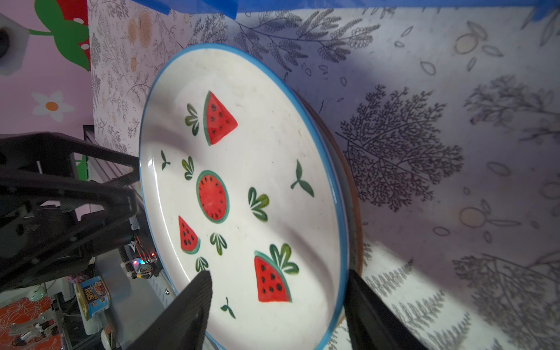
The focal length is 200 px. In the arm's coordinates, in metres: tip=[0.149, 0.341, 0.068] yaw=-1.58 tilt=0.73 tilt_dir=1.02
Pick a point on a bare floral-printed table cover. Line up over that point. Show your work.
Bare floral-printed table cover: at (430, 88)
Where the gripper would land: (300, 260)
Gap right in the image ≈ 0.054 m
Gap up in the image ≈ 0.087 m
Image right, in the arm's axes = (cos(yaw), sin(yaw)) = (cos(-1.58), sin(-1.58)) = (-0.009, -1.000)
Image up, in the arm's axes = (-sin(yaw), cos(yaw)) = (1.000, -0.009)
Move = gap right × image right + gap up × image up = 0.054 × (-0.009, -1.000) + 0.087 × (1.000, -0.009) = (0.087, -0.055) m
Target = tip + move = (0.149, 0.341) + (0.087, -0.055) = (0.236, 0.286) m
Distance to move = √(0.087² + (-0.055)²) = 0.103 m
Already lined up (within 0.02 m)? 0.103 ≥ 0.02, so no
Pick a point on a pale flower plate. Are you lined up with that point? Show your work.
Pale flower plate: at (243, 201)
Where the gripper would land: (300, 260)
Gap right in the image ≈ -0.044 m
Gap up in the image ≈ 0.026 m
Image right, in the arm's axes = (cos(yaw), sin(yaw)) = (cos(-1.58), sin(-1.58)) = (-0.009, -1.000)
Image up, in the arm's axes = (-sin(yaw), cos(yaw)) = (1.000, -0.009)
Move = gap right × image right + gap up × image up = -0.044 × (-0.009, -1.000) + 0.026 × (1.000, -0.009) = (0.026, 0.044) m
Target = tip + move = (0.149, 0.341) + (0.026, 0.044) = (0.175, 0.385) m
Distance to move = √(0.026² + 0.044²) = 0.051 m
Lined up (within 0.02 m)? 0.051 ≥ 0.02, so no
